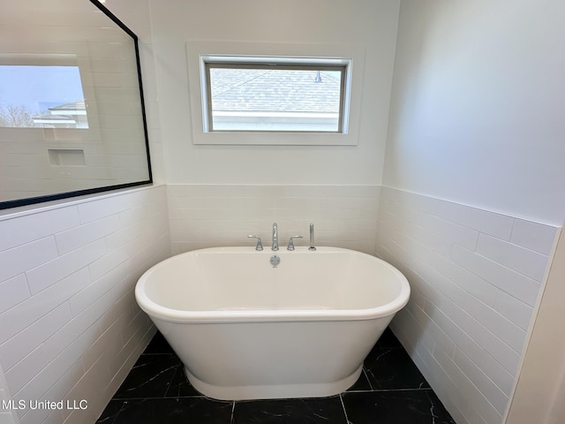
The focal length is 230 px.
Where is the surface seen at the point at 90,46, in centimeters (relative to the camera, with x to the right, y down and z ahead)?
(-123, -106, 147)

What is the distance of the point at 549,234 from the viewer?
75cm

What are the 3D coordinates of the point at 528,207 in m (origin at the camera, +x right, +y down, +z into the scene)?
(0.88, -0.02, 0.82)

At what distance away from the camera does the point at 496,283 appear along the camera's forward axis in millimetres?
941

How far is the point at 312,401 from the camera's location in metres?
1.24

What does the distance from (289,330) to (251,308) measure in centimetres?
80

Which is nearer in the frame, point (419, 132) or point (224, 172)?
point (419, 132)

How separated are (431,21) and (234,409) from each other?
2.38m

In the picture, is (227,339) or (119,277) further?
(119,277)

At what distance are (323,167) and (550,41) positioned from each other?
4.03 feet

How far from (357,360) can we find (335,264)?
0.66m

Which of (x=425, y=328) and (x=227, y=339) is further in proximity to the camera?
(x=425, y=328)

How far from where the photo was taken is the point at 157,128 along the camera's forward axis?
1.72 metres

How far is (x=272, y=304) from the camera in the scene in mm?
1784

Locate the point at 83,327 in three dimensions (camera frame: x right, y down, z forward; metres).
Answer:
(-0.92, 0.53, 1.07)

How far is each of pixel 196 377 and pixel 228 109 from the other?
183 centimetres

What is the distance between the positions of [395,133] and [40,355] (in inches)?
87.1

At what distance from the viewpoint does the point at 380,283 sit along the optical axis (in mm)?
1520

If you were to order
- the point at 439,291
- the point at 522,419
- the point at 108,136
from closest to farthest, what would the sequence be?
the point at 522,419 < the point at 439,291 < the point at 108,136

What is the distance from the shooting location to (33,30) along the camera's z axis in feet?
4.48

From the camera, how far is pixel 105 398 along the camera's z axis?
1199 millimetres

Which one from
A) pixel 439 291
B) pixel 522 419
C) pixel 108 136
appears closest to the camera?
pixel 522 419

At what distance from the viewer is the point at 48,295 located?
0.89 m
